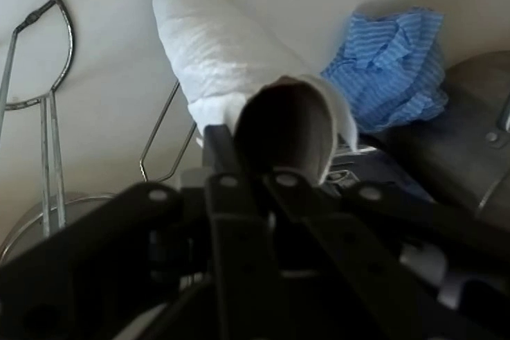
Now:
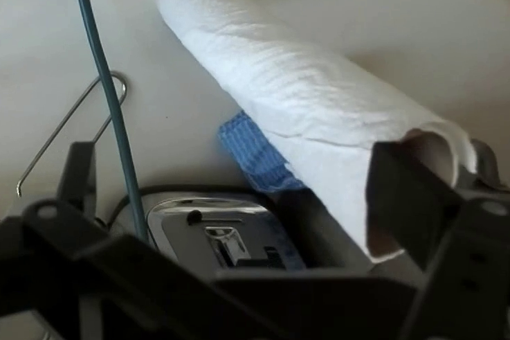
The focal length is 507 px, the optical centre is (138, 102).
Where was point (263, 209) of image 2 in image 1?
[372, 149]
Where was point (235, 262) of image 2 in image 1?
hidden
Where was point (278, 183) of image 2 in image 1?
[384, 121]
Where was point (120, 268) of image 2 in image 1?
on the gripper
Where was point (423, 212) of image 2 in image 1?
on the gripper
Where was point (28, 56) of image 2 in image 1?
[129, 43]
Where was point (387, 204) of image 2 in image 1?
on the gripper
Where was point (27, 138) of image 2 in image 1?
[139, 118]
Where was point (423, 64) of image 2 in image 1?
out of view
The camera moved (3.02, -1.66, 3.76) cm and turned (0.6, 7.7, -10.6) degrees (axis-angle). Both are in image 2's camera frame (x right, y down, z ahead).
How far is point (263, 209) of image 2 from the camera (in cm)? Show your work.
In image 1: (372, 149)
Lens distortion: small
With the camera's turn undone = (372, 149) rotated by (-0.6, -7.7, 10.6) degrees = (282, 186)
Shift in y = 186 - 209 = -23 px
Pixels from centre = 186 - 102 = 84 px
Depth = (focal length · move down - pixels from centre · move ahead) / shift = (507 · (-1.66) - 84 · 3.76) / (-23) = (-841.62 - 315.84) / (-23) = -1157.46 / (-23) = 50.3 cm
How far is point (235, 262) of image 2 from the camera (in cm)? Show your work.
In image 1: hidden, so can't triangulate
Depth ≈ 42.7 cm
